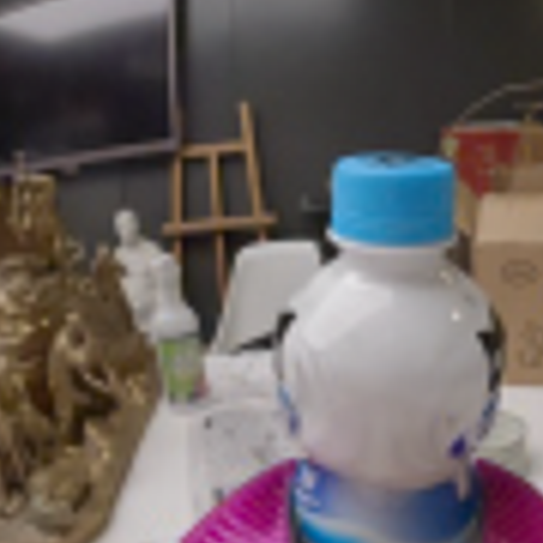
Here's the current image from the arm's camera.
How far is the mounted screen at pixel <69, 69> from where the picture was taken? 7.6 feet
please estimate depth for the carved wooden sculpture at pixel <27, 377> 1.9 feet
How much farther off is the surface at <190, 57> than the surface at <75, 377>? 5.5 feet
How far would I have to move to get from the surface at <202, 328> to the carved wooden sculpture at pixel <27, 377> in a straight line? 6.4 feet
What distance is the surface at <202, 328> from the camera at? 8.2 feet
